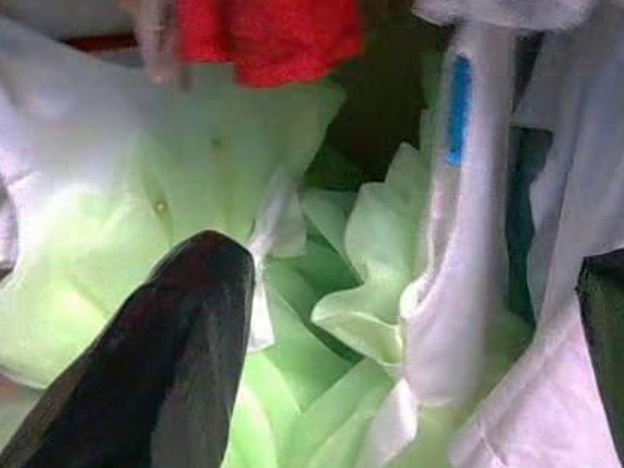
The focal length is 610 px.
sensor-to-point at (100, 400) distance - 6.2 centimetres
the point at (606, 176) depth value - 25.7 centimetres
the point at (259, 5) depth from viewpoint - 17.8 centimetres
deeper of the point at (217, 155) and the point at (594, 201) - the point at (217, 155)
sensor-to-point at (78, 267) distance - 33.0 centimetres
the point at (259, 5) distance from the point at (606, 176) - 17.1 centimetres
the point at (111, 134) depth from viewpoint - 33.0 centimetres
